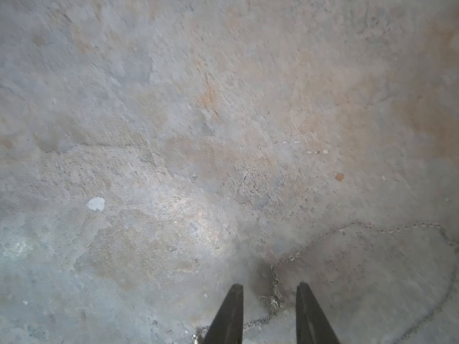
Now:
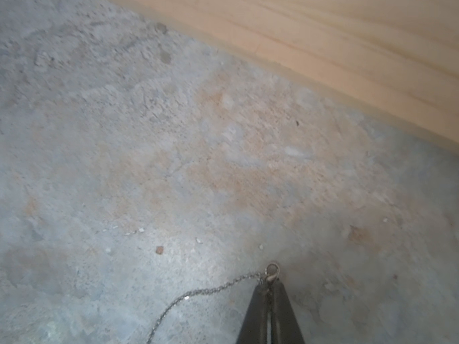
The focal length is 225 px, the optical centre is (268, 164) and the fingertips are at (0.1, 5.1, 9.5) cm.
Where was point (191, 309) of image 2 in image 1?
[356, 241]
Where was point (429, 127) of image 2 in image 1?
out of view
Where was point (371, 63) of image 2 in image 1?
out of view
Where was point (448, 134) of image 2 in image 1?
out of view
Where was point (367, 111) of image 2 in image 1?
out of view
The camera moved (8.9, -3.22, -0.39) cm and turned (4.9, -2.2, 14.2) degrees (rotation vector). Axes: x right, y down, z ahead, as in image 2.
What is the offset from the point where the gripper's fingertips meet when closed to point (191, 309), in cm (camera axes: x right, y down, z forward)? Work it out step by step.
Same point in image 1: (356, 241)
Lens distortion: small
Corrected for the turn = (356, 241) rotated by (-4.9, 2.2, -14.2) degrees = (388, 238)
Parallax in x = 388 - 191 = 197 px
Pixels from centre = 388 - 268 = 120 px
Depth = (focal length × move right - pixels from centre × move ahead) / parallax = (225 × 8.9 - 120 × (-0.39)) / 197 = (2002.5 - (-46.8)) / 197 = 2049.3 / 197 = 10.4 cm
Right of the camera ≈ -3.6 cm
Down from the camera ≈ 6.2 cm
From the fingertips = (right, down, depth) - fingertips = (-3.6, 6.2, 10.4) - (0.1, 5.1, 9.5) = (-3.7, 1.1, 0.9) cm
If I closed now, would that point be between the fingertips? maybe
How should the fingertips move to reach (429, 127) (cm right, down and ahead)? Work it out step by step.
Same point in image 1: out of view, so can't triangulate
Depth by eye ≈ 8.2 cm
Right of the camera = (x - centre x) × depth / focal length = (429 - 268) × 8.2 / 225 = 5.9 cm
Down from the camera = (y - centre y) × depth / focal length = (127 - 164) × 8.2 / 225 = -1.3 cm
From the fingertips = (right, down, depth) - fingertips = (5.9, -1.3, 8.2) - (0.1, 5.1, 9.5) = (5.8, -6.4, -1.3) cm
If I closed now, would that point be between the fingertips? no
